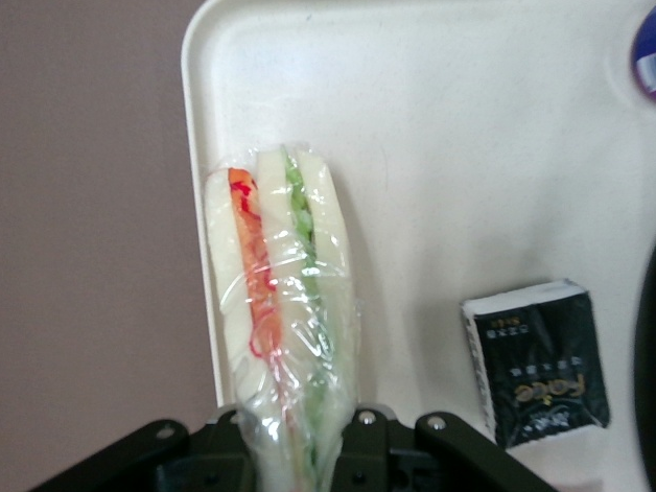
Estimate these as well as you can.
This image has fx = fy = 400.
Q1. How far away does the sandwich at column 281, row 306 sit from the point where this was shot in centimeters? No need to be exact. Leave out the unit.
A1. 13

Q2. Compute the depth of the surface at column 612, row 400 in camera coordinates. Use centimeters. No need to be exact. Leave out the unit.
A2. 21

Q3. Of the surface at column 616, row 351 and the surface at column 286, row 290, which lies nearer to the camera?
A3. surface at column 286, row 290

